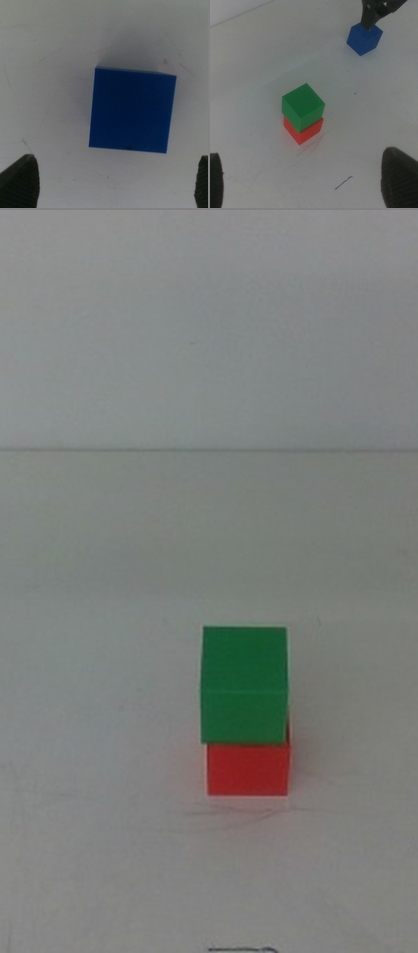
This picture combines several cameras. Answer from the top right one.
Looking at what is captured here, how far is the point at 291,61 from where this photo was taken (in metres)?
0.626

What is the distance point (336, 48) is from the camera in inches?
25.97

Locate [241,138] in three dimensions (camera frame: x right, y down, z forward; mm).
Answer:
(-137, 65, 486)

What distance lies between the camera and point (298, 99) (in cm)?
41.0

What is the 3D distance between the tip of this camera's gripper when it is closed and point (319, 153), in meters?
0.369

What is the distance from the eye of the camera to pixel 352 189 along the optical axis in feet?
1.479

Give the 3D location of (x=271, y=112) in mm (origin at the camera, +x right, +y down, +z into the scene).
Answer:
(-87, 18, 527)

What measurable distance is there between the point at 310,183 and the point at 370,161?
4.63 inches

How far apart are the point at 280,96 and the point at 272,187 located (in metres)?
0.196

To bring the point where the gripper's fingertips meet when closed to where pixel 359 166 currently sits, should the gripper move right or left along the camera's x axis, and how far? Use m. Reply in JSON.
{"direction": "right", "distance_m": 0.086}

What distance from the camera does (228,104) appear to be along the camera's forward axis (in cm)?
52.9

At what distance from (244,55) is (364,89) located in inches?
11.54

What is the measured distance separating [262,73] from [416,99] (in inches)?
13.41

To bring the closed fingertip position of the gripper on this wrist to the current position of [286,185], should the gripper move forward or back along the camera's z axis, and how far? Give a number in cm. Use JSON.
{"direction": "forward", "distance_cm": 32.3}

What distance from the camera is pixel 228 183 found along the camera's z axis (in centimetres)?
43.5

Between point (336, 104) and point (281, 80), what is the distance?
0.137 metres

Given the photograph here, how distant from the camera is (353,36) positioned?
0.620m

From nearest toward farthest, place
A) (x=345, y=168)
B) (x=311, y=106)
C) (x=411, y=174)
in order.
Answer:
1. (x=411, y=174)
2. (x=311, y=106)
3. (x=345, y=168)

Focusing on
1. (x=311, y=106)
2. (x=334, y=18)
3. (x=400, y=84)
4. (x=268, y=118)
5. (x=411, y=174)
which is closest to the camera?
(x=411, y=174)

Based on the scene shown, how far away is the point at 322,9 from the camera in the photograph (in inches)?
29.56

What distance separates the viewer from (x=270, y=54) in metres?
0.633

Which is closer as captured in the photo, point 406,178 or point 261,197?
point 406,178

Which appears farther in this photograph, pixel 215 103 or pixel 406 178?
pixel 215 103

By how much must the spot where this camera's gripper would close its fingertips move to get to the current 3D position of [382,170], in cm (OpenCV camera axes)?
(3.5, -0.1, 0.1)

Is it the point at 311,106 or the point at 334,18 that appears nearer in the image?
the point at 311,106

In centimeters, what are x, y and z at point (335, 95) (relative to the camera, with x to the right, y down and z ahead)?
(4.7, -1.8, 57.2)

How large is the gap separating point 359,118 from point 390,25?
319 mm
